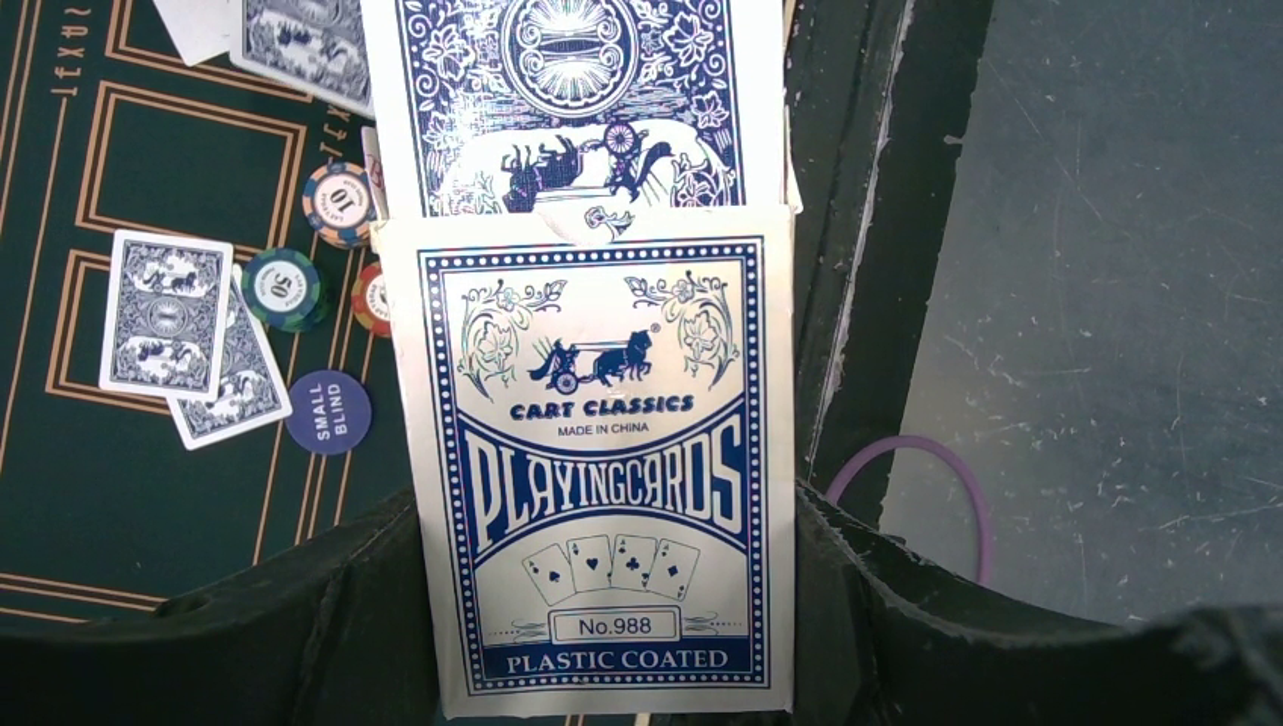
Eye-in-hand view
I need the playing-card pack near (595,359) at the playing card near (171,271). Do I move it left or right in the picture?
Left.
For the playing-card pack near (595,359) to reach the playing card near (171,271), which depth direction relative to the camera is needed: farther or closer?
Farther.
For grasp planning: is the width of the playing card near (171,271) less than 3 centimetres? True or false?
False.
